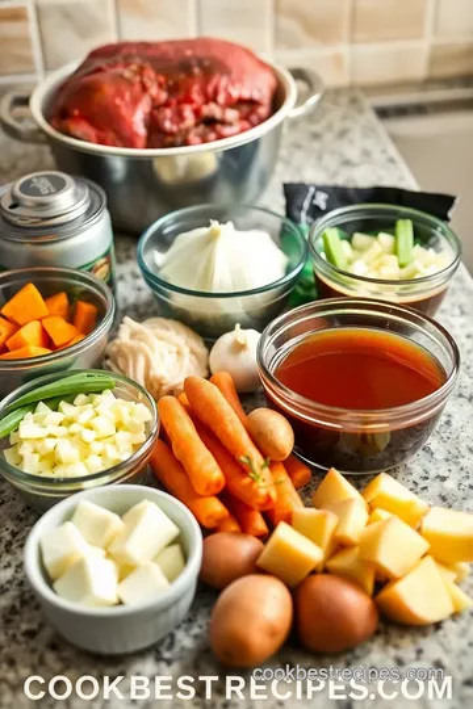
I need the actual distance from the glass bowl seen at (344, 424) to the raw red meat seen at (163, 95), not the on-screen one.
36 centimeters.
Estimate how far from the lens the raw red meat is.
112 centimeters.
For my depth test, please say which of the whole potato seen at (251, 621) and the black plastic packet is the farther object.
The black plastic packet.
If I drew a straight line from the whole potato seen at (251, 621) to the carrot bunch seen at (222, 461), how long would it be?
14 centimeters.
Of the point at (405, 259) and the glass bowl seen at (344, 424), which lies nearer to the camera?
The glass bowl seen at (344, 424).
